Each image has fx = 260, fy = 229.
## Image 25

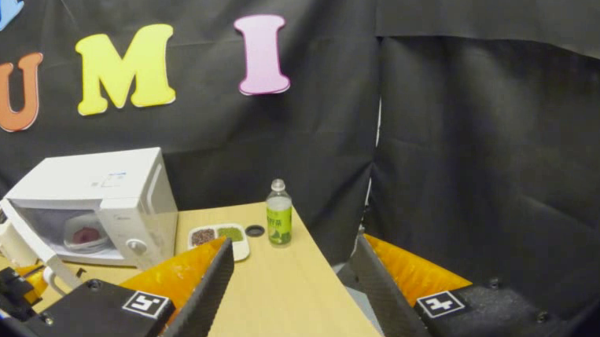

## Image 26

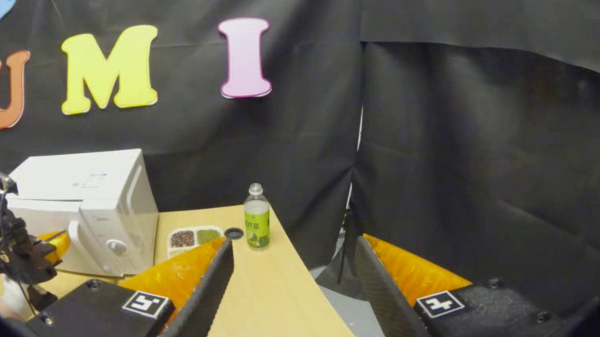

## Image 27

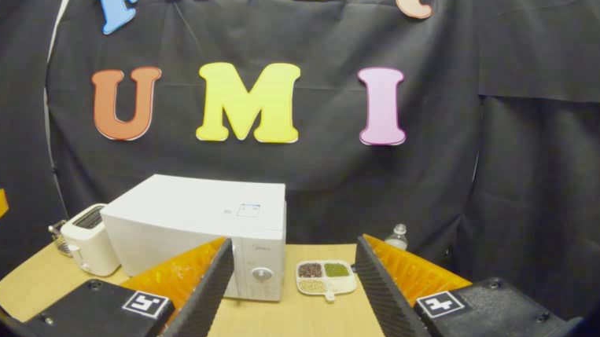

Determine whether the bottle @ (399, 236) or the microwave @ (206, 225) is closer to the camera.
the microwave
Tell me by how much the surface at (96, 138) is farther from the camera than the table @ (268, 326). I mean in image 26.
21.9 centimetres
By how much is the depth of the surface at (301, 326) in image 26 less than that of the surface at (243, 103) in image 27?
38.2 centimetres
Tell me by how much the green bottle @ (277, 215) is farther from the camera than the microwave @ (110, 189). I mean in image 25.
16.2 centimetres
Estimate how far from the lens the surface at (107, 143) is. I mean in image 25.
65.5 centimetres
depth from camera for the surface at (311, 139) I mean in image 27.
82.8 centimetres
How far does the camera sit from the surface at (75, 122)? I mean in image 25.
56.1 centimetres
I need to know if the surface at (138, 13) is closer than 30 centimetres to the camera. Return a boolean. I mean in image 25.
false
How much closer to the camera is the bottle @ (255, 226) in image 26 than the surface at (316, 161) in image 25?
36.3 centimetres
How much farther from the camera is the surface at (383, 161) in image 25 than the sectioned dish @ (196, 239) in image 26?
32.5 centimetres
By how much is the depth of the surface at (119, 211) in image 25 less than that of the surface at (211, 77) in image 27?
38.8 centimetres
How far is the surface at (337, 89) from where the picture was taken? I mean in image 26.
85.0 centimetres
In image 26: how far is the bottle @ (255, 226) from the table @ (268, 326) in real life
26.9 centimetres
